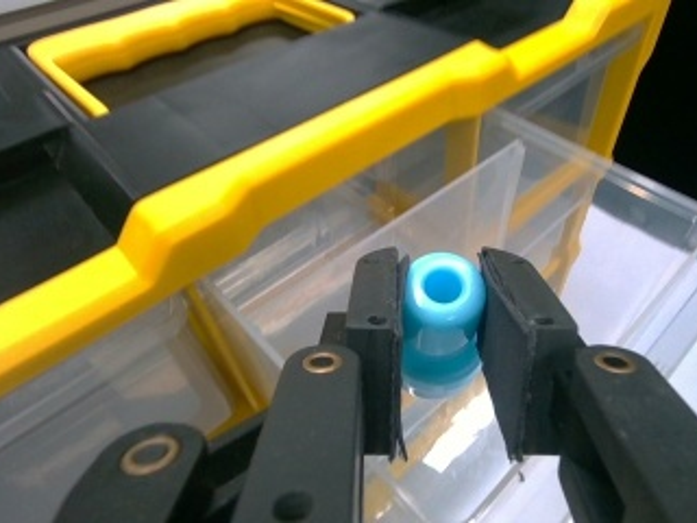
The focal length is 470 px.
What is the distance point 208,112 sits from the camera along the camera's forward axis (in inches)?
5.78

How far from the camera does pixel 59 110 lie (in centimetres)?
15.6

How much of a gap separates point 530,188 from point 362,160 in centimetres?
7.2

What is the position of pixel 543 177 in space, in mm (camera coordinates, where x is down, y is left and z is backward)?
(-31, -72, -167)

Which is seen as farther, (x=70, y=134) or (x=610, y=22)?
(x=610, y=22)

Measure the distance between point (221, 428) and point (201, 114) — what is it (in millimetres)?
112

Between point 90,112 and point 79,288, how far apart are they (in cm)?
7.5

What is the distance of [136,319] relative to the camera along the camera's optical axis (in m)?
0.122

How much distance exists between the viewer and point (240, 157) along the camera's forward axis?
12.7 centimetres

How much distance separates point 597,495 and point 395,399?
33 mm

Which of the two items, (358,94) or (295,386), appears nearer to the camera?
(295,386)

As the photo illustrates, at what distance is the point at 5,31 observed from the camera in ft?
3.309

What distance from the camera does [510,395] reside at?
0.081m

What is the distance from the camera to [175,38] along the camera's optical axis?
0.213m

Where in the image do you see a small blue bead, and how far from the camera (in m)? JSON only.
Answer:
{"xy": [441, 317], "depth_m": 0.092}

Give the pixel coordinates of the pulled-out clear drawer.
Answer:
[626,262]

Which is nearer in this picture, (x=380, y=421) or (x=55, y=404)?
(x=380, y=421)

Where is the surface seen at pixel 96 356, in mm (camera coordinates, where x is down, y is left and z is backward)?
(24, 63, -125)

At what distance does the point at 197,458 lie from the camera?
0.059 m
